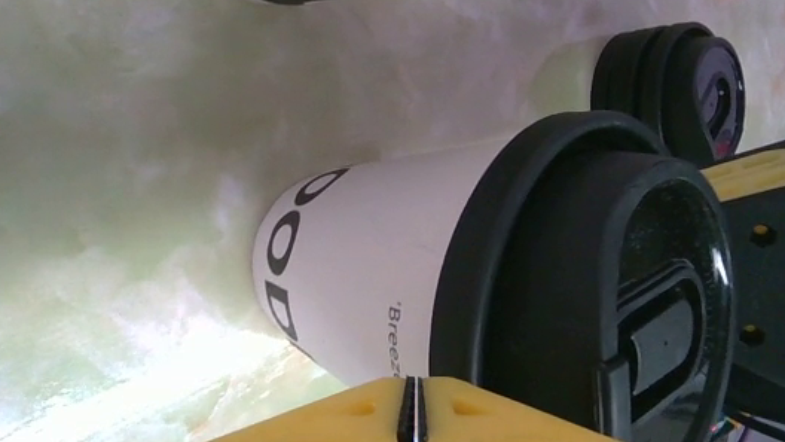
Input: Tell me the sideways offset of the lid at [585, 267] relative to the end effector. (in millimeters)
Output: 30 millimeters to the right
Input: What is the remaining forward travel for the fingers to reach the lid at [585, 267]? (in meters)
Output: about 0.015 meters
